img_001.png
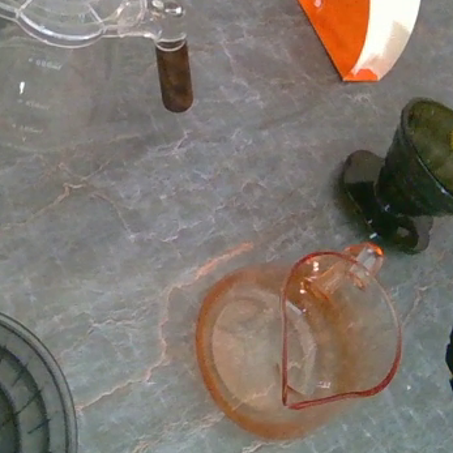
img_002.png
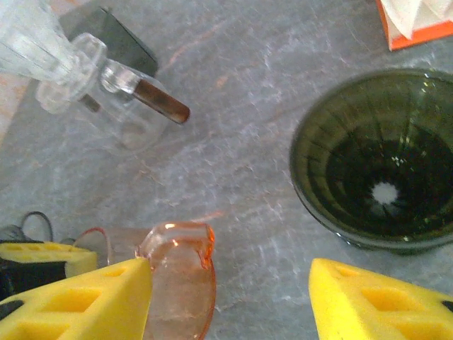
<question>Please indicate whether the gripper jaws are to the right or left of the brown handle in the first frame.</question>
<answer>Right</answer>
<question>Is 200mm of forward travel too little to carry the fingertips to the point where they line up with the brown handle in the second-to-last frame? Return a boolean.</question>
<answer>True</answer>
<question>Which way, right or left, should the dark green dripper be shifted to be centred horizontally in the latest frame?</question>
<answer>Left</answer>
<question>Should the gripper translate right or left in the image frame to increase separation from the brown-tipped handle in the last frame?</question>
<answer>Right</answer>
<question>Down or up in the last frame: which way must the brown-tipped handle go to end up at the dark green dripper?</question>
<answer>Down</answer>
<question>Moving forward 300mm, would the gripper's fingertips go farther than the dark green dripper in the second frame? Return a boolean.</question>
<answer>True</answer>
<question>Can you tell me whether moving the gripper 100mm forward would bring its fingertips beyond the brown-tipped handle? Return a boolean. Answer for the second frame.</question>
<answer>False</answer>
